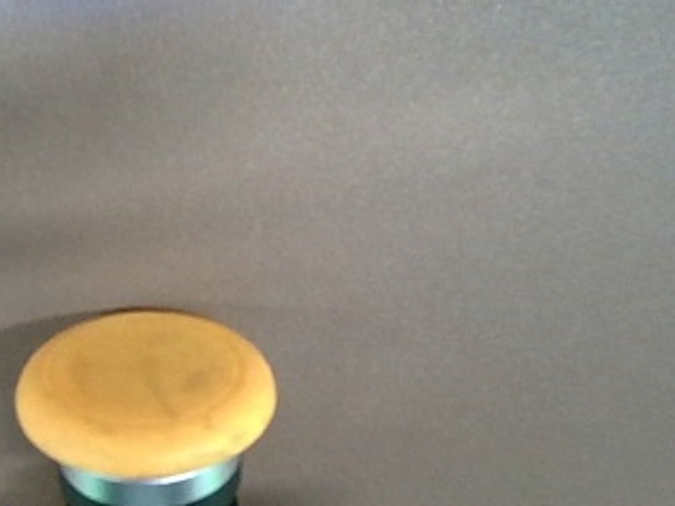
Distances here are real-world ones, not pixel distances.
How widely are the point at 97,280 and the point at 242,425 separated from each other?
36 mm

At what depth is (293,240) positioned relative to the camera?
13.6cm

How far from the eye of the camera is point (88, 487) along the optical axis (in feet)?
0.38

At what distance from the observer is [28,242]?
12.6 centimetres

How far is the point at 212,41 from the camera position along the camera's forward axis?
122 millimetres

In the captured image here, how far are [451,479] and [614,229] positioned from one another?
0.05 metres

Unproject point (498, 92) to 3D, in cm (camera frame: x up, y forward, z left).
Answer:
(2.4, 13.4, -2.4)

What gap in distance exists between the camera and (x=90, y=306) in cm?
13.2

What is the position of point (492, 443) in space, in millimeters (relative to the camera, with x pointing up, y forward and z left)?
(-36, 159, -29)

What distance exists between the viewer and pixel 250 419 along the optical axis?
11.7 centimetres

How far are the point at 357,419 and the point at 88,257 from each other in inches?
2.25

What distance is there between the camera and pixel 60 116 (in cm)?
12.1

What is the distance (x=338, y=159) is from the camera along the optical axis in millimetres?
132

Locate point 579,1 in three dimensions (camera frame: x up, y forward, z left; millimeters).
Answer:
(36, 131, -34)

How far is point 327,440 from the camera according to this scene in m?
0.15

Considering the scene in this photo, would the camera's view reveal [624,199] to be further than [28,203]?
Yes

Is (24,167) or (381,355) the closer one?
(24,167)

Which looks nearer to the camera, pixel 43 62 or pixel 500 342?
pixel 43 62

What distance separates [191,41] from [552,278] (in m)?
0.07

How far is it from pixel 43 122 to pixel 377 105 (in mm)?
50

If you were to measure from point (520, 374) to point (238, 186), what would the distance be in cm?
6.3
